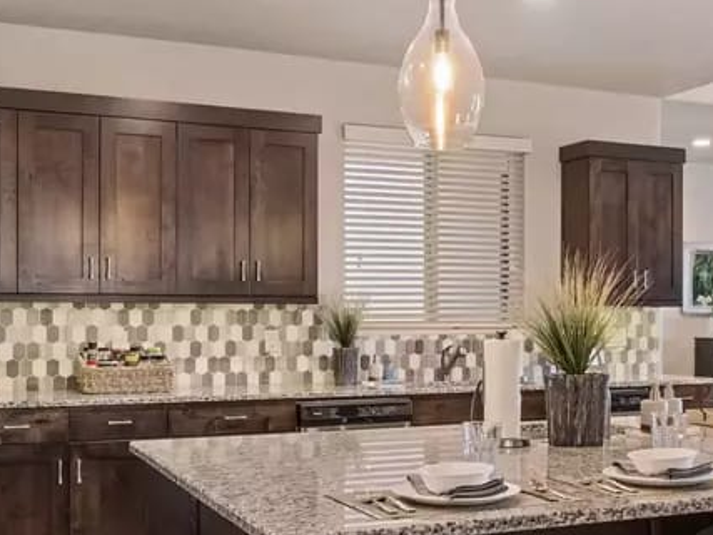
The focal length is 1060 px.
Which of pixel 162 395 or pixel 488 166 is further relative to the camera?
pixel 488 166

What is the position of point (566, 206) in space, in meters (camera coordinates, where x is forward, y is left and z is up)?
(6.68, -1.33, 0.39)

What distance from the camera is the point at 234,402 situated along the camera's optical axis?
5.28 m

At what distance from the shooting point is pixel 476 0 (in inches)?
196

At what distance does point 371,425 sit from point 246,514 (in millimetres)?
3406

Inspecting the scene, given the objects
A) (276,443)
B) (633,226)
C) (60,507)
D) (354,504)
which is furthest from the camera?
(633,226)

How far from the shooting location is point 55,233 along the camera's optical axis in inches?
213

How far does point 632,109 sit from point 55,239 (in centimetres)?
371

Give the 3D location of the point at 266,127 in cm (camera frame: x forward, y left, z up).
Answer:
(578, 47, 74)

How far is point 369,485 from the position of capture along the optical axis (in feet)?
8.11

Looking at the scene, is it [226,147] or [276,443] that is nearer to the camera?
[276,443]

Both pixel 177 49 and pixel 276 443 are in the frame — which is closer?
pixel 276 443

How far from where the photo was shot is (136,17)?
213 inches

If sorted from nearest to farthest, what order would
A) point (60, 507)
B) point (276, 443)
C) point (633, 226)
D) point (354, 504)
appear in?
point (354, 504)
point (276, 443)
point (60, 507)
point (633, 226)

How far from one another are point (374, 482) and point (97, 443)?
2.90m

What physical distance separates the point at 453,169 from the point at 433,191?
0.19m

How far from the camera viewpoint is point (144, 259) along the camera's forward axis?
5.55 meters

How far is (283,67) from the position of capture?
6102 millimetres

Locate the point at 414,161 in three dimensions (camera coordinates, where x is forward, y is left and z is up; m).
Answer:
(6.42, -0.35, 0.64)

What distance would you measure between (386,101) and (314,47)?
0.63 meters

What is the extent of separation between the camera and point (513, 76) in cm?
649

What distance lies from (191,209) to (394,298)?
1.38m

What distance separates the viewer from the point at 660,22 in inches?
205
